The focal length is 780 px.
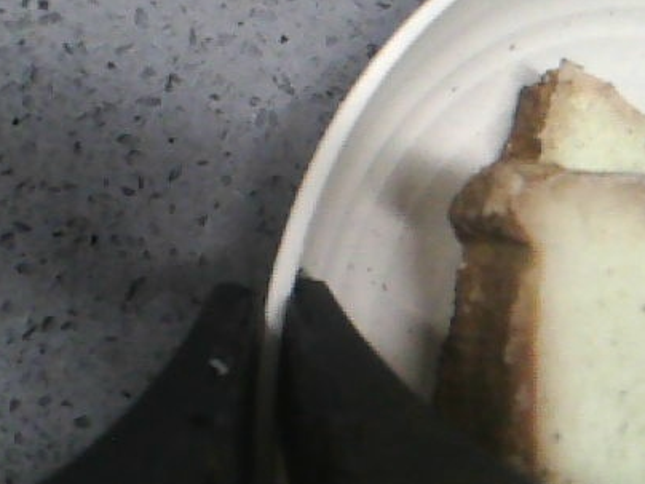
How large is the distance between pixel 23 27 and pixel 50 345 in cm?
5.3

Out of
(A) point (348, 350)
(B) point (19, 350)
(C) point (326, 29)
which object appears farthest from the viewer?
(C) point (326, 29)

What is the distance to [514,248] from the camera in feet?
0.429

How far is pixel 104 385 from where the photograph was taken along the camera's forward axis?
5.06 inches

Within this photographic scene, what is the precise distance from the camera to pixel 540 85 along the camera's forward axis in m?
0.156

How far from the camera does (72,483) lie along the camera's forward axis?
0.228ft

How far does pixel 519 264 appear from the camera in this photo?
12.9cm

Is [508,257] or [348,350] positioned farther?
[508,257]

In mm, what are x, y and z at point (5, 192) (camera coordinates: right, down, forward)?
(-52, -8, 125)

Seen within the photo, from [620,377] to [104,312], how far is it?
82 millimetres

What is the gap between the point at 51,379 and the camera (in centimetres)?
12.6

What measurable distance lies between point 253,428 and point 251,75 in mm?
65

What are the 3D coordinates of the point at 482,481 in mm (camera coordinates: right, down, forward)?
(14, 21, 73)

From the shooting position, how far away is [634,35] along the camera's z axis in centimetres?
16.6

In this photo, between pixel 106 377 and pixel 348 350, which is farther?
pixel 106 377

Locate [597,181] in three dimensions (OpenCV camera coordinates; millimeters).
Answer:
(44, -10, 128)

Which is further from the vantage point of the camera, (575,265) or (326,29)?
(326,29)

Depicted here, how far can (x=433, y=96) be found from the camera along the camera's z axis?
0.151m

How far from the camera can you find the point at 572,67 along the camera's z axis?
153 mm

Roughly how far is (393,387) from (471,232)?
5.5cm

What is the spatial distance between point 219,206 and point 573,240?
59 millimetres

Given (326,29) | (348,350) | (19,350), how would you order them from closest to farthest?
(348,350), (19,350), (326,29)

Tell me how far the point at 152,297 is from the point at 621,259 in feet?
0.248
